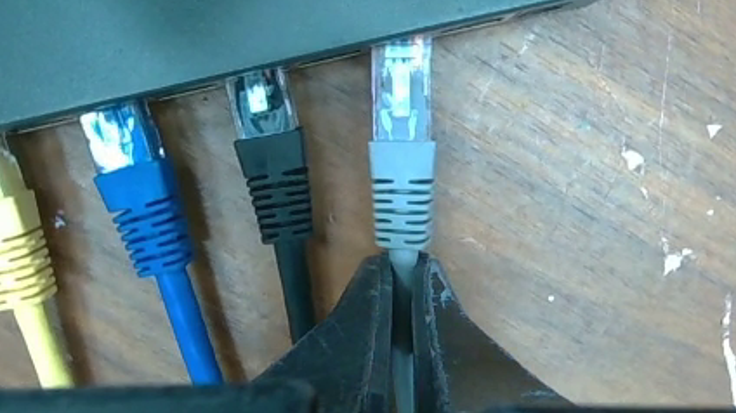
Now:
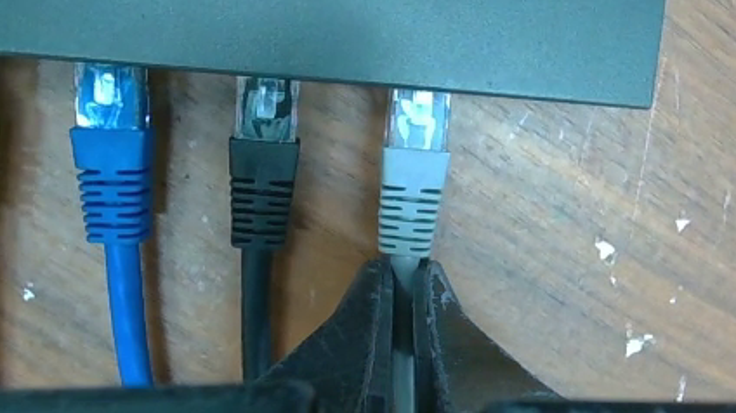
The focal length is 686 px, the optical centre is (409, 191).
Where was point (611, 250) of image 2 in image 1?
[640, 160]
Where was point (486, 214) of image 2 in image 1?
[506, 125]
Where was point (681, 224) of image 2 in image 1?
[713, 130]
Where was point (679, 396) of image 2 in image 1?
[724, 319]
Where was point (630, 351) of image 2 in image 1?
[669, 268]
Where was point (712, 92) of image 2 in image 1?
out of view
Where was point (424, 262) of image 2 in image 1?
on the gripper
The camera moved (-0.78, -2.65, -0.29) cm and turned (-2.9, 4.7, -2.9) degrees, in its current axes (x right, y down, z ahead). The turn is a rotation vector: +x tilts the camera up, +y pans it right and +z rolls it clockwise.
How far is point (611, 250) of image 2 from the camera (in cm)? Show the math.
In image 1: (640, 160)
Lens distortion: small
With the camera's turn undone = (640, 160) rotated by (2.9, -4.7, 2.9) degrees = (582, 136)
Disparity in y = 136 − 250 = -114 px
Pixels from centre = 136 − 191 = -55 px
Depth = (focal length × move down − pixels from centre × move ahead) ÷ disparity = (686 × (-2.65) − (-55) × (-0.29)) ÷ (-114) = (-1817.9 − 15.95) ÷ (-114) = -1833.85 ÷ (-114) = 16.1 cm
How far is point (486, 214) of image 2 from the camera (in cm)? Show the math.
In image 1: (506, 125)
Lens distortion: small
With the camera's turn undone = (506, 125) rotated by (2.9, -4.7, 2.9) degrees = (454, 94)
Disparity in y = 94 − 214 = -120 px
Pixels from centre = 94 − 191 = -97 px
Depth = (focal length × move down − pixels from centre × move ahead) ÷ disparity = (686 × (-2.65) − (-97) × (-0.29)) ÷ (-120) = (-1817.9 − 28.13) ÷ (-120) = -1846.03 ÷ (-120) = 15.4 cm
